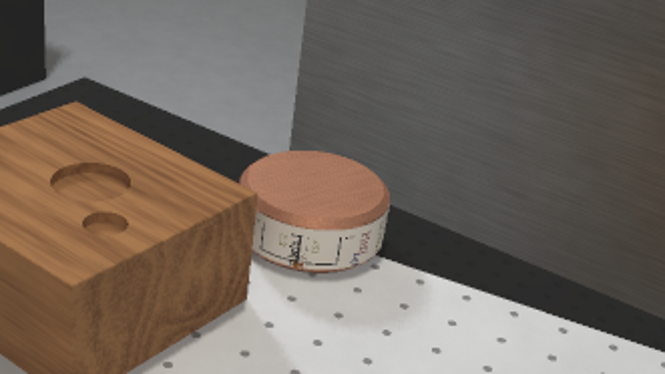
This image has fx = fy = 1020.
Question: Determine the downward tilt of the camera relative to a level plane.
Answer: 29 degrees

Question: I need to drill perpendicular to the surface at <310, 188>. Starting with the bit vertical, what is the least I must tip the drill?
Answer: 0 degrees

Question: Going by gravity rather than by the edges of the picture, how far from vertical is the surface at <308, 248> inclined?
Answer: 0 degrees

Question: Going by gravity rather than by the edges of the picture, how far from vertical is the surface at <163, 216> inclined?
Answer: 90 degrees

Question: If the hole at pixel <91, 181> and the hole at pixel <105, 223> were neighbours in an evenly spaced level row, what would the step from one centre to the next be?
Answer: 4 cm

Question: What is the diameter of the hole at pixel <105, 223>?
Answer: 2 cm

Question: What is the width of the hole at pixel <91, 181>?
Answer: 4 cm

